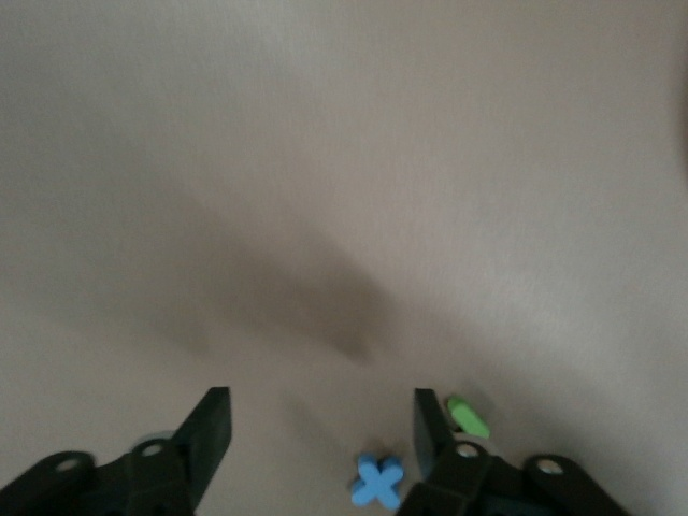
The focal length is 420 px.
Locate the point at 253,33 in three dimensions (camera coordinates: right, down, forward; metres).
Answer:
(-0.039, -0.094, 0.170)

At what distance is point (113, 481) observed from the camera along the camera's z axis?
10.5 cm

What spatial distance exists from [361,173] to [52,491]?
0.146 m

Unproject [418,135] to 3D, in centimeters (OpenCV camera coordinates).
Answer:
(3.1, -5.5, 17.9)

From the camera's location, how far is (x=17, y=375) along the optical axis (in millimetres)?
198

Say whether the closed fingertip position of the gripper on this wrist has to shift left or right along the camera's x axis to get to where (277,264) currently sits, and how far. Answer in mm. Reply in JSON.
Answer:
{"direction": "left", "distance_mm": 21}

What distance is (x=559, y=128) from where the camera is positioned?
0.180 m

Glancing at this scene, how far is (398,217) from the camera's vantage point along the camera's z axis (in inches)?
7.33

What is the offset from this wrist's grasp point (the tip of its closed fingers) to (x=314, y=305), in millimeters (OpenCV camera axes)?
(-5, -42, 29)

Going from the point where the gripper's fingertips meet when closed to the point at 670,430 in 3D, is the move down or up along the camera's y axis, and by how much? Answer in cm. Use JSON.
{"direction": "down", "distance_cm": 2.3}

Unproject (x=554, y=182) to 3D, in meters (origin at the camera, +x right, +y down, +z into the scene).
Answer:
(0.092, -0.036, 0.184)

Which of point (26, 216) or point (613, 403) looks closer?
point (26, 216)

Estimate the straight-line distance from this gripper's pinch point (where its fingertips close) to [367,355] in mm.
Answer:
44

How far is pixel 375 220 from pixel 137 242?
0.108 m

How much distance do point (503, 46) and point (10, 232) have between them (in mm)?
230

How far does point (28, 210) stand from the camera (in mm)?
183

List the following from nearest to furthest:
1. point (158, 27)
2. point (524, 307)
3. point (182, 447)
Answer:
point (182, 447) < point (158, 27) < point (524, 307)

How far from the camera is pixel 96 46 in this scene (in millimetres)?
170

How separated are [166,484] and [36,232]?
151 mm

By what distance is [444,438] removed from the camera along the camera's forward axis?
0.120 metres

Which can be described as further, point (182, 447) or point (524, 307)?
point (524, 307)

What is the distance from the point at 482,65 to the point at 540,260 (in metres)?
0.090

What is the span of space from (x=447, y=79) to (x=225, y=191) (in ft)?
0.351

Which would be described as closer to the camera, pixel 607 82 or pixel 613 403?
pixel 607 82

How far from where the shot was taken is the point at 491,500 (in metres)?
0.102

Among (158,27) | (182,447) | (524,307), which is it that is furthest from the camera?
(524,307)

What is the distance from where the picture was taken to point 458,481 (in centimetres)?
9.7
